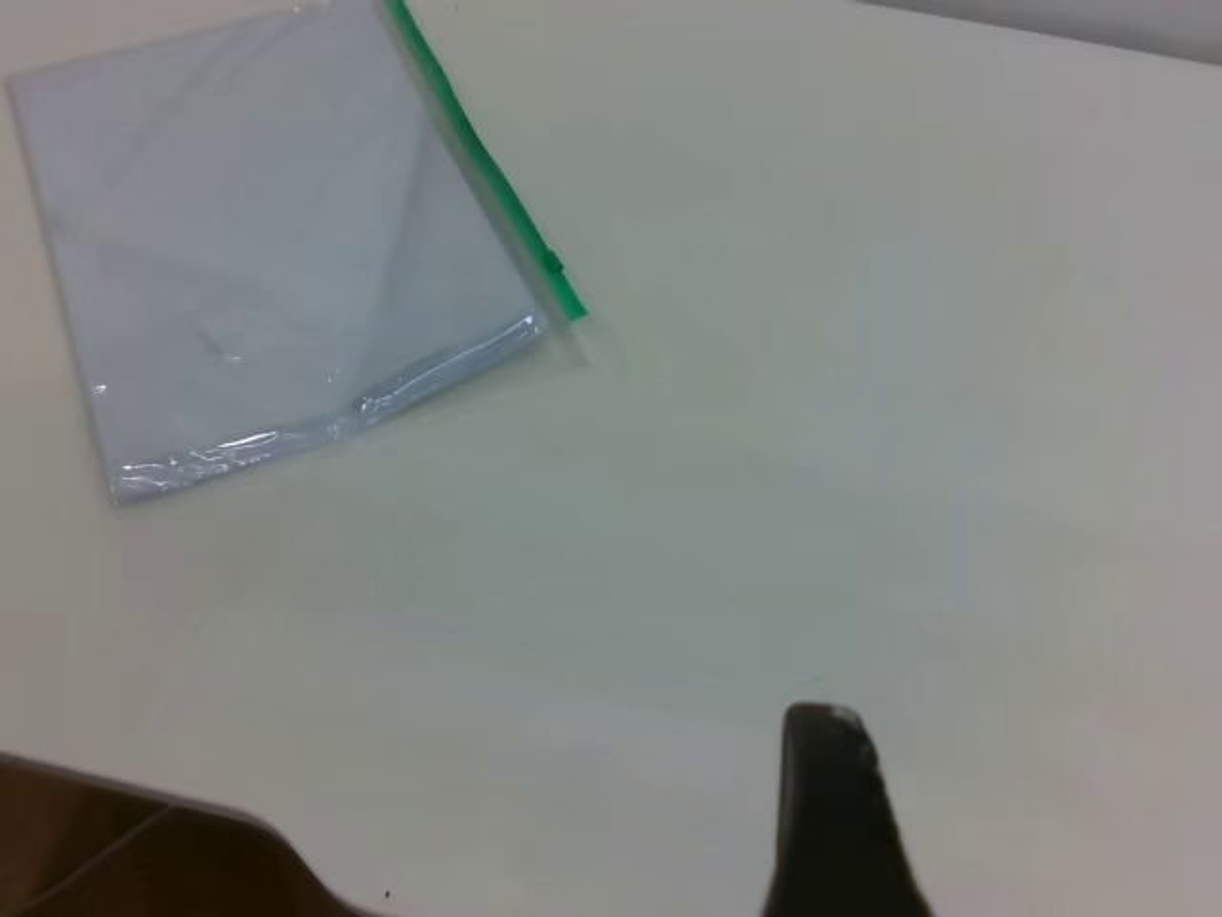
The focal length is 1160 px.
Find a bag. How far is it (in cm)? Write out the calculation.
Location: (268, 249)
Endpoints: (60, 293), (466, 183)
Size in pixels = √((466 − 60)² + (293 − 183)²) = 421 px
Real size ≈ 21.6 cm
Distance from the camera = focal length × real size / size in pixels = 1160 × 21.6 / 421 = 59.5 cm
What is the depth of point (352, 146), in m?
0.651
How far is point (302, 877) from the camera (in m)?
0.459
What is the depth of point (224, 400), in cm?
56.2
